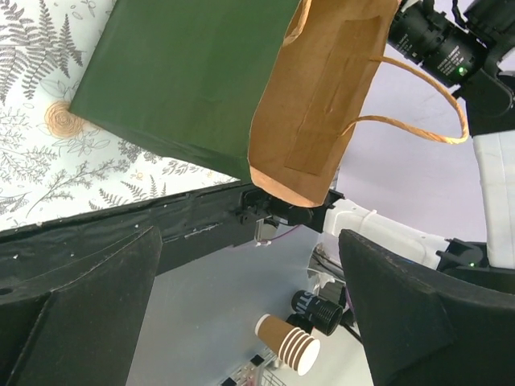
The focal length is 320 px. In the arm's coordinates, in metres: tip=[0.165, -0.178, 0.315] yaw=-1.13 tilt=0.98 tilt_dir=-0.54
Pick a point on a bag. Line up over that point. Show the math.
Bag: at (201, 82)
Where the gripper would land: (28, 142)
Gap right in the image ≈ 0.053 m
Gap up in the image ≈ 0.063 m
Image right, in the arm's axes = (cos(yaw), sin(yaw)) = (cos(-1.13), sin(-1.13)) = (0.427, -0.904)
Image up, in the arm's axes = (-sin(yaw), cos(yaw)) = (0.904, 0.427)
Move = gap right × image right + gap up × image up = 0.053 × (0.427, -0.904) + 0.063 × (0.904, 0.427) = (0.080, -0.021) m
Target = tip + move = (0.165, -0.178) + (0.080, -0.021) = (0.245, -0.199) m
Length of the move = √(0.080² + (-0.021)²) = 0.083 m
Lined up already (within 0.02 m)? 0.083 ≥ 0.02, so no
